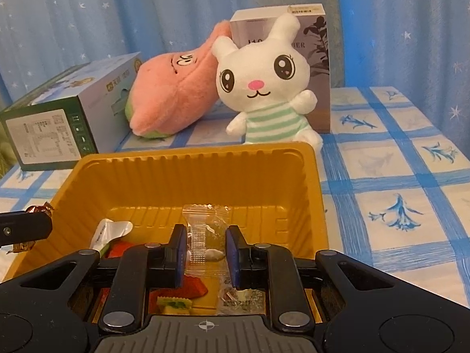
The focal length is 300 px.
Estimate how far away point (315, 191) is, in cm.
24.0
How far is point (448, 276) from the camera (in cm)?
19.5
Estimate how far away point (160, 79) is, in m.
0.46
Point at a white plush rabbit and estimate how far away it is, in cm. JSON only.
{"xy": [261, 79], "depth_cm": 34.0}
